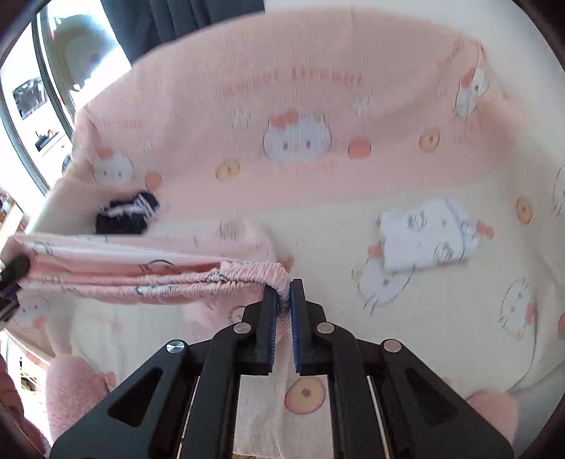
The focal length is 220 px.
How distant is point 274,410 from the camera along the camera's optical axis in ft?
0.745

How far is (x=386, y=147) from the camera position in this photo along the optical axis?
44.2cm

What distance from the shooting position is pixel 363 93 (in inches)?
14.48

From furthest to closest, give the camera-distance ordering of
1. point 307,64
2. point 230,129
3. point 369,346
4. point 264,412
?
point 230,129 > point 307,64 > point 264,412 > point 369,346

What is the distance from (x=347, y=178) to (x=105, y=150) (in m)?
0.701

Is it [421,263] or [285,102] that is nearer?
[421,263]

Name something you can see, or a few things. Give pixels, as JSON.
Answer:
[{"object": "pink garment", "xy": [124, 265]}]

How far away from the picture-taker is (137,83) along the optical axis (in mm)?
345

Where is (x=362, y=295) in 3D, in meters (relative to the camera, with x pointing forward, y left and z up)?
(0.303, -0.121, -0.090)

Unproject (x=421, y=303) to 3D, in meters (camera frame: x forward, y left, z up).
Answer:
(0.268, -0.210, -0.102)

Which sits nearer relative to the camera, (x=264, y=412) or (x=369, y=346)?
(x=369, y=346)

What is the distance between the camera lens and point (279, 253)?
0.379 meters

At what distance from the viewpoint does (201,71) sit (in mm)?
346

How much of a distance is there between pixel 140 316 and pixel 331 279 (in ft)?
1.235

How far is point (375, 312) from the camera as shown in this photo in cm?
28.3

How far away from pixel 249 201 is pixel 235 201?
37 millimetres

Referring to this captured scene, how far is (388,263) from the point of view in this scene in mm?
312

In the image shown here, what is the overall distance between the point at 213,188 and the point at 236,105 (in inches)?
8.63
